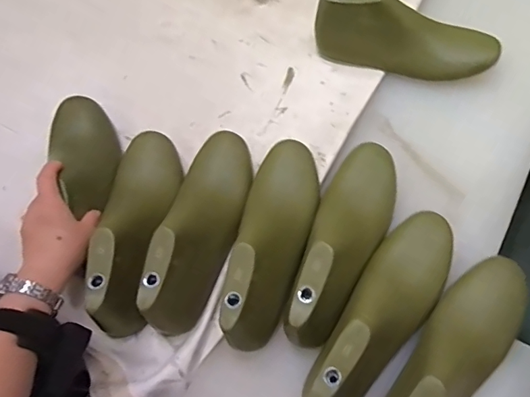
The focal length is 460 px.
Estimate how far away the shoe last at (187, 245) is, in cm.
51.8
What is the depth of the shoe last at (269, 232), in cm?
50.6
